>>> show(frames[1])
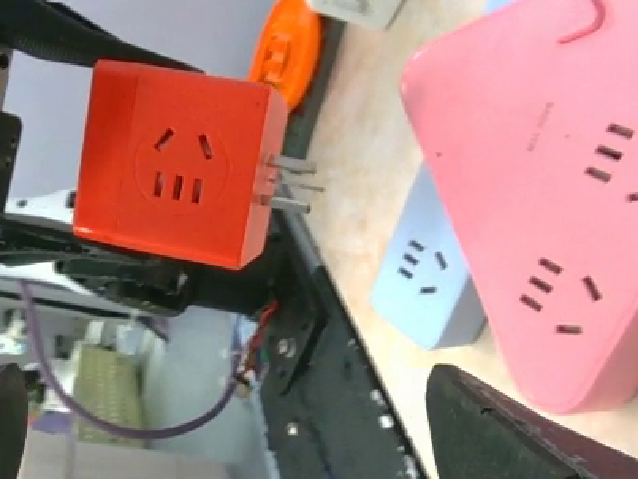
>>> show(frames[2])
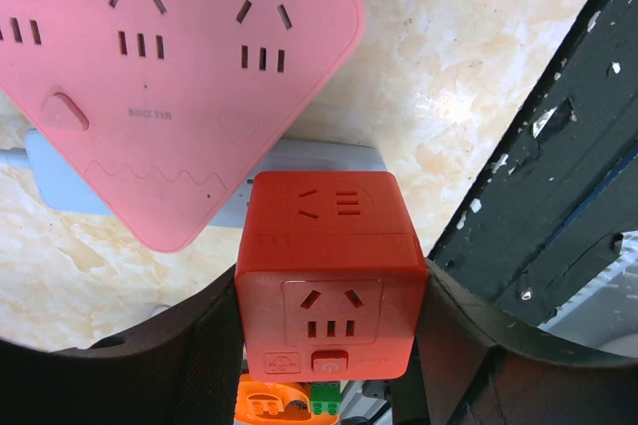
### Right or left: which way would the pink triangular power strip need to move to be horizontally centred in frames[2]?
Right

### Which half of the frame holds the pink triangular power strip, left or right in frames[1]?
Right

